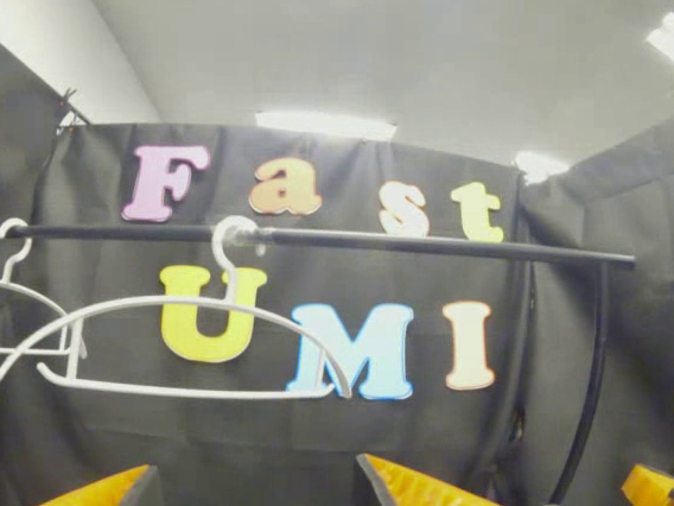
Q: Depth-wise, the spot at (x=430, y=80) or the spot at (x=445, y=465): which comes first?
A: spot at (x=445, y=465)
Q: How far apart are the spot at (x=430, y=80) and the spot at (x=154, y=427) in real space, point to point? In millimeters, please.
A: 2872
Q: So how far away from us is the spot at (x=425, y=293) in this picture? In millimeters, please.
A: 883
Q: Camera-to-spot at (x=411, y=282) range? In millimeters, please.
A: 882
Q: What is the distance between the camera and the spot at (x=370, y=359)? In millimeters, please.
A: 803
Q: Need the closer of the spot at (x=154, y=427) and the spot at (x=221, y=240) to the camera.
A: spot at (x=221, y=240)
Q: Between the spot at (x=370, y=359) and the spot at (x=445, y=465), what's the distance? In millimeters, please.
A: 375
